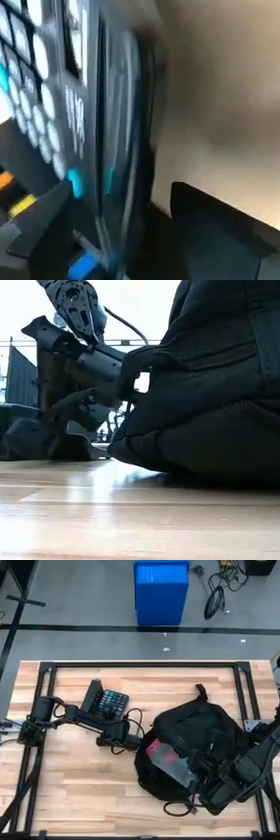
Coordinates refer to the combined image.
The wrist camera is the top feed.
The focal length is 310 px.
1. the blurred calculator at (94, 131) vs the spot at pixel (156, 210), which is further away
The spot at pixel (156, 210).
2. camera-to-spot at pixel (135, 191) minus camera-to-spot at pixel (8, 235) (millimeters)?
30 millimetres.
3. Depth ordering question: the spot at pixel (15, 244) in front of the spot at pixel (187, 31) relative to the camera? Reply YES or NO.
YES.
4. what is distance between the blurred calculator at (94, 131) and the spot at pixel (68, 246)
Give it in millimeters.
37 millimetres.
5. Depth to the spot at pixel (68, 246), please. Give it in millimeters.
91 millimetres.
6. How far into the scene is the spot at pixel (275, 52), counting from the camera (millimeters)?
81 millimetres.
